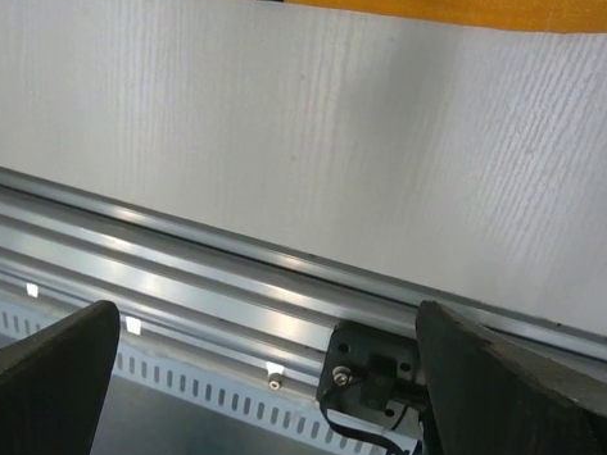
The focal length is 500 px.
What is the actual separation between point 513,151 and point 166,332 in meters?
0.26

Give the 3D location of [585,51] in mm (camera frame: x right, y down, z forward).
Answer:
(128, -80, 235)

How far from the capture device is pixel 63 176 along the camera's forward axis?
33.8 centimetres

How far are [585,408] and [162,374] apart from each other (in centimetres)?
35.9

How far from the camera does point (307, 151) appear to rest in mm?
287

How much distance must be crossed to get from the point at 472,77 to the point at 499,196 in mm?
64

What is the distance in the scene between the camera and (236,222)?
31.7 centimetres

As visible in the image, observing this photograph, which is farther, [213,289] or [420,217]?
[213,289]

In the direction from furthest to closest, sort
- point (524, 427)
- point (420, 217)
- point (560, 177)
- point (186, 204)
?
point (186, 204) → point (420, 217) → point (560, 177) → point (524, 427)

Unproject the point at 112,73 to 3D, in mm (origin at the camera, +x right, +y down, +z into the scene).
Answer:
(-115, -92, 297)

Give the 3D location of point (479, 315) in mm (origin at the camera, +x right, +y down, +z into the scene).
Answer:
(105, 53, 304)

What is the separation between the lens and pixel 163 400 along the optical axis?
39.7 cm

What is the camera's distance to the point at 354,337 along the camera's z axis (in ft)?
1.06

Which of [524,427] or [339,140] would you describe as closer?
[524,427]

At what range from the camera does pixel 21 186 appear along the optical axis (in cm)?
35.3

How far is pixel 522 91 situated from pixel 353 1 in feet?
0.30

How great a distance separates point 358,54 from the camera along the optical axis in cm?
25.9

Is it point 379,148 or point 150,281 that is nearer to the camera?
point 379,148

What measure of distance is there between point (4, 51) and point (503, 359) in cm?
34.1

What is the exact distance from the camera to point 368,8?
0.25 metres

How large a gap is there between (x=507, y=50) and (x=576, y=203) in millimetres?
86

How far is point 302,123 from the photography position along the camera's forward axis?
0.28 meters

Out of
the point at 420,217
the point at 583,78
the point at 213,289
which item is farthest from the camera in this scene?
the point at 213,289
